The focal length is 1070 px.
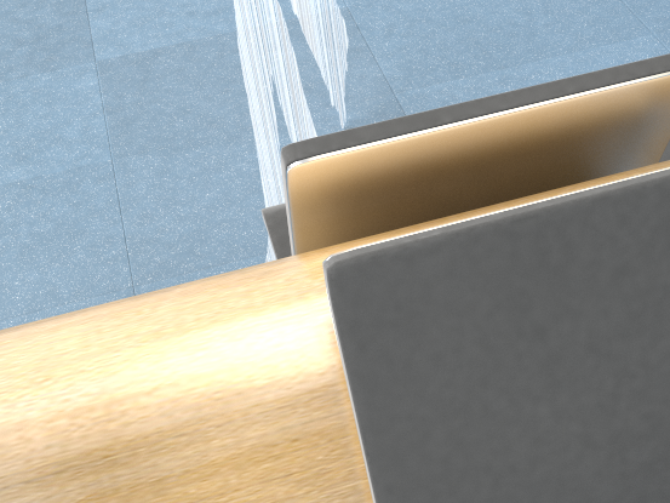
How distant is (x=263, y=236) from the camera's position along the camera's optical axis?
244 cm

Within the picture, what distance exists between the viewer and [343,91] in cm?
270

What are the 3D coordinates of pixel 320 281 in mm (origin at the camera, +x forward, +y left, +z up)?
(1151, 15, -32)

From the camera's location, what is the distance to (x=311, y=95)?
2.85 meters

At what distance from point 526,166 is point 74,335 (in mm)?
561

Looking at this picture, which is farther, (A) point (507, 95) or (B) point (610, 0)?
(B) point (610, 0)

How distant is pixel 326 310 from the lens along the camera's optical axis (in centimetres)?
113

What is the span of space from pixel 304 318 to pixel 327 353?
0.04 metres

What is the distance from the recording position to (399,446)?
1.08 m

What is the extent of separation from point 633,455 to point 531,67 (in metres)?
1.85

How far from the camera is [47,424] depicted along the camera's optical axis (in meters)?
1.09

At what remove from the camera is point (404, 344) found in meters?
1.05

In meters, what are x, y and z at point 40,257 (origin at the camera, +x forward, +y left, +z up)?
(2.48, 0.66, -0.01)

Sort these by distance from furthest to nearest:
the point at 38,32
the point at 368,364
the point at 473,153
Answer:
the point at 38,32, the point at 473,153, the point at 368,364

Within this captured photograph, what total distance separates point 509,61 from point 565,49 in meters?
0.16

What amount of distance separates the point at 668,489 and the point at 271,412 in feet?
1.48

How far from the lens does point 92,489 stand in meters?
1.11

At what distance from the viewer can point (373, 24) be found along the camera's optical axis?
3.08m

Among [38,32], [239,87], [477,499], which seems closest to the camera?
[477,499]

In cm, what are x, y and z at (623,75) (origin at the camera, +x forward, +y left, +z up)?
(120, -32, 20)

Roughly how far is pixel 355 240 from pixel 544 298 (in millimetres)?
255

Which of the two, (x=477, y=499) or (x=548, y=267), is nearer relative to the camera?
(x=548, y=267)

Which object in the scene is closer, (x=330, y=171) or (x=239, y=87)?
(x=330, y=171)
